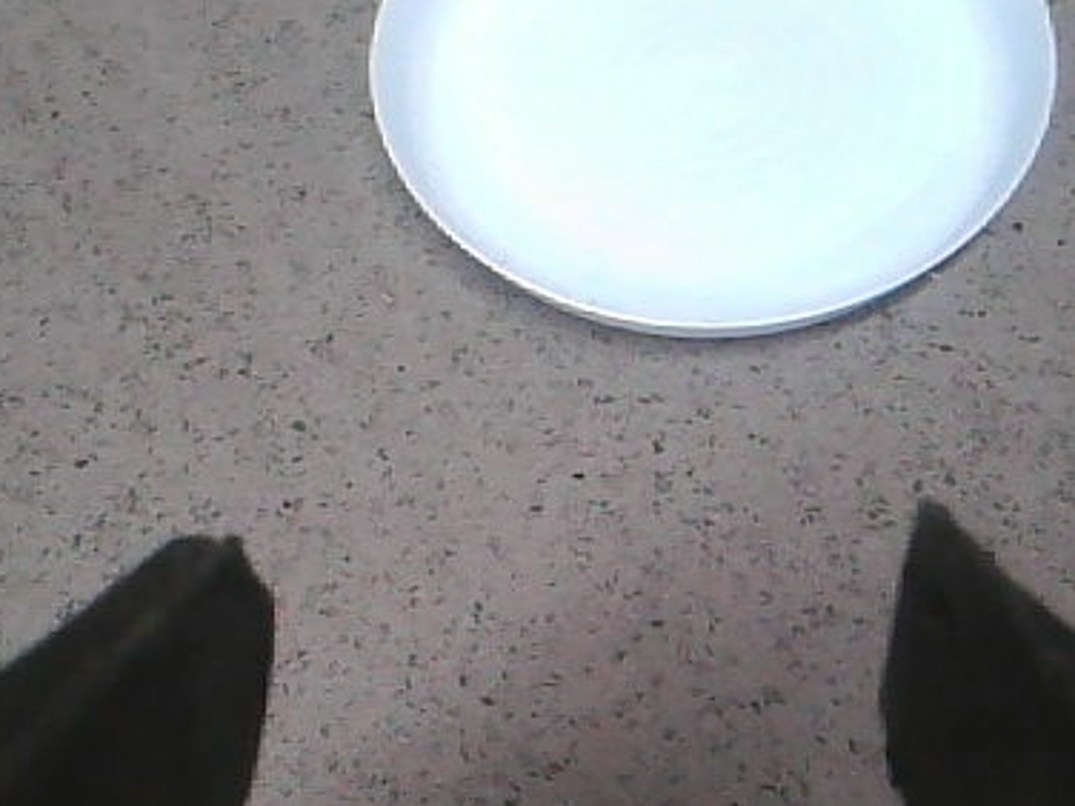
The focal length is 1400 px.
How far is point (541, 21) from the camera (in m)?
0.405
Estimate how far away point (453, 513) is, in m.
0.333
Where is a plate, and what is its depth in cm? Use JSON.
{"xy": [713, 64], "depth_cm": 39.4}
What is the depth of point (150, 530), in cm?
33.7
